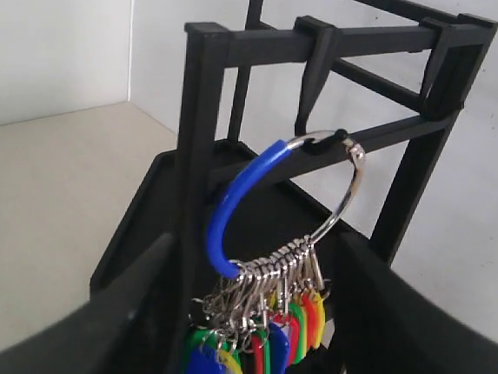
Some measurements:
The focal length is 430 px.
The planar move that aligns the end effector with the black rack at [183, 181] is 3 cm to the left and 0 cm up.
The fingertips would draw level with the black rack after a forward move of 5 cm.
